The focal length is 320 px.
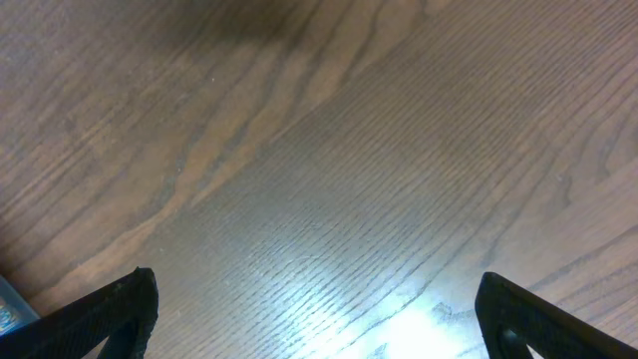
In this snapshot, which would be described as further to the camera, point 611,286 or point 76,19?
point 611,286

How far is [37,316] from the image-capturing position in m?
0.244

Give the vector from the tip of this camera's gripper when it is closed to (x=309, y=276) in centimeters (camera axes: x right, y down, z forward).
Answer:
(-0.5, 4.2, 15.7)

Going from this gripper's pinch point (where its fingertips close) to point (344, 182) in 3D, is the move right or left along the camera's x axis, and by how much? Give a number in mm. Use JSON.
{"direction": "right", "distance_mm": 21}

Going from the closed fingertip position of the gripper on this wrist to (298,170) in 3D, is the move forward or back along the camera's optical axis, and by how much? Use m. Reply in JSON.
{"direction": "forward", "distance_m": 0.146}

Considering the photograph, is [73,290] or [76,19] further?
[73,290]

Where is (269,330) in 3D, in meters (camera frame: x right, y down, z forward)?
(-0.037, 0.121, 0.257)

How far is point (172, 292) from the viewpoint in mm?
250

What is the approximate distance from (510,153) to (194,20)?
25.0 centimetres

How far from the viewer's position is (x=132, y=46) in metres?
0.226

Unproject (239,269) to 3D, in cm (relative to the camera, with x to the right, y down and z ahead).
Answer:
(-5.9, 7.1, 25.0)

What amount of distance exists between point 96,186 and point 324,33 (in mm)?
202

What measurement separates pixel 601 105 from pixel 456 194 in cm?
12.7

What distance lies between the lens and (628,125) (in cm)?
24.3

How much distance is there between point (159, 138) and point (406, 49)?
7.46 inches

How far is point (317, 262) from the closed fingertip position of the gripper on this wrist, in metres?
0.159

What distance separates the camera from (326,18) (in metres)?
0.227

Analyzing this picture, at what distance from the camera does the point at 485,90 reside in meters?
0.236

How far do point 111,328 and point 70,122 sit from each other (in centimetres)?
21.7

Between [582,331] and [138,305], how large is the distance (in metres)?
0.102

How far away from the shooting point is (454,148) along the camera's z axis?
0.241 metres

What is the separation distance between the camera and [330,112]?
23.6 centimetres

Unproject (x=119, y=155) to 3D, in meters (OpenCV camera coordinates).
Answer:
(-0.144, -0.017, 0.236)

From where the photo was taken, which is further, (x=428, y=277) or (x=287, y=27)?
(x=428, y=277)

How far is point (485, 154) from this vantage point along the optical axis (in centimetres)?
24.3
